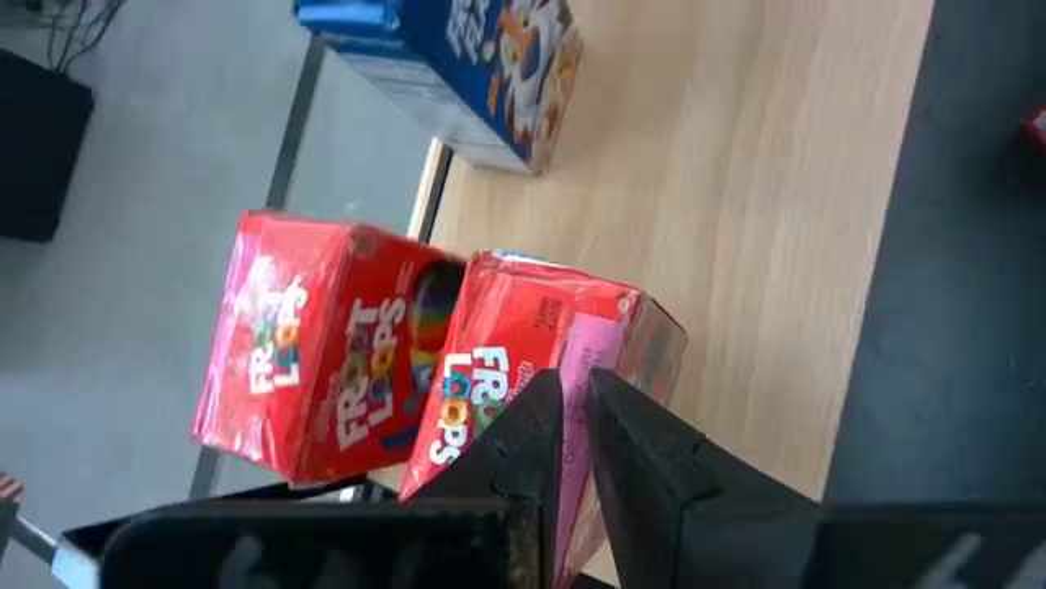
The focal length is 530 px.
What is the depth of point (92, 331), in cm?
177.3
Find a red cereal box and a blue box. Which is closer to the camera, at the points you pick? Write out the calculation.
Red cereal box: at (339, 296), depth: about 14.0 cm
Blue box: at (469, 59), depth: about 17.8 cm
Compare the depths: 14.0 < 17.8
Answer: red cereal box
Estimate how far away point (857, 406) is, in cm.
23.4
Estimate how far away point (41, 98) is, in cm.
180.9
